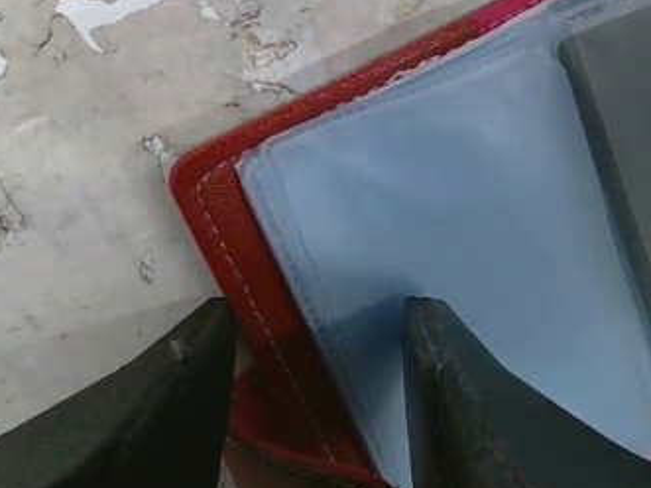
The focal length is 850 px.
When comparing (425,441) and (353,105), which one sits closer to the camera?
(425,441)

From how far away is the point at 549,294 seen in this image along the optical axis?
15.6 centimetres

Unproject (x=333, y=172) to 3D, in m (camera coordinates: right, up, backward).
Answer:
(0.001, 0.012, -0.141)

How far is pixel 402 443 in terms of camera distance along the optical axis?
0.157 m

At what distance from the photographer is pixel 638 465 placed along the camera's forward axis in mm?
77

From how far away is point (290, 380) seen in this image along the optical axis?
0.150 meters

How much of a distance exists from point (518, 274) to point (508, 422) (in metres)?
0.067

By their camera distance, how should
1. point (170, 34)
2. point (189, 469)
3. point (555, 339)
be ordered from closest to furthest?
point (189, 469) → point (170, 34) → point (555, 339)

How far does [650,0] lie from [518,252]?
0.161ft

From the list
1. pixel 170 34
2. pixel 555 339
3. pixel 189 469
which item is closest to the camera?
pixel 189 469

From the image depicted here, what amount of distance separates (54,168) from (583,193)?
9.2cm

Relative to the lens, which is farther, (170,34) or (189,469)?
(170,34)

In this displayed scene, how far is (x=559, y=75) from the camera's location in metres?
0.145

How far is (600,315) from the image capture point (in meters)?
0.160

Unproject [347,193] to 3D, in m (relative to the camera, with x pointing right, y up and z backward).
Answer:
(0.004, 0.008, -0.142)

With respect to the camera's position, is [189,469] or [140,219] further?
[140,219]

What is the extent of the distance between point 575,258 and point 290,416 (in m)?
0.059

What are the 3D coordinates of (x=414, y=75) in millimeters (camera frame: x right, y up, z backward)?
(15, 28, -142)

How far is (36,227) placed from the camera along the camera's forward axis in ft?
0.467

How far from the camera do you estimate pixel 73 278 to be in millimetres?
146

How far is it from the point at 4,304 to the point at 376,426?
6.7 cm

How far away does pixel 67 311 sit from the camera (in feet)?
0.484

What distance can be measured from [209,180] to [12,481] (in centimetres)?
7.4
